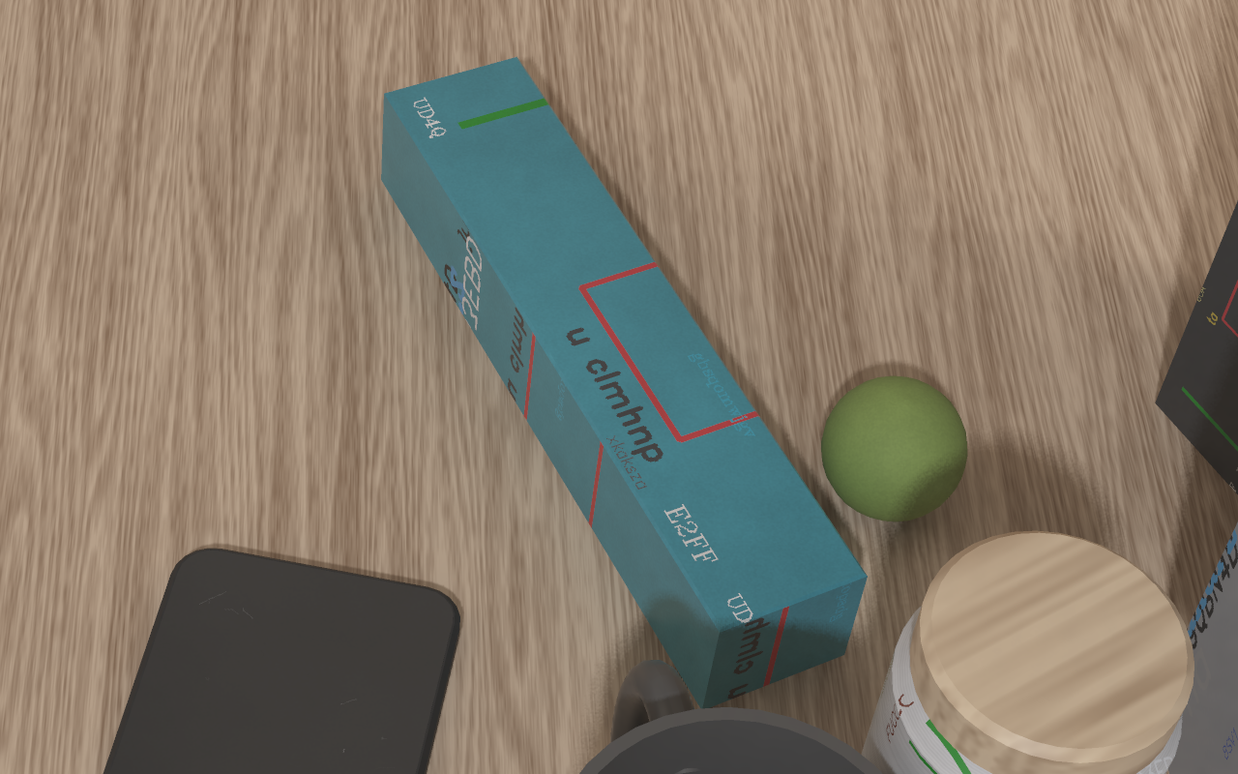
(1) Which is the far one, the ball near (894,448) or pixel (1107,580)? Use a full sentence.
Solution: Of the ball near (894,448) and pixel (1107,580), the camera is farther from the ball near (894,448).
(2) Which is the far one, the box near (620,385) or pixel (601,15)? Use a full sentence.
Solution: Of the box near (620,385) and pixel (601,15), the camera is farther from pixel (601,15).
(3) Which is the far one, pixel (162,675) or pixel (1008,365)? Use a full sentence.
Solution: Of pixel (162,675) and pixel (1008,365), the camera is farther from pixel (1008,365).
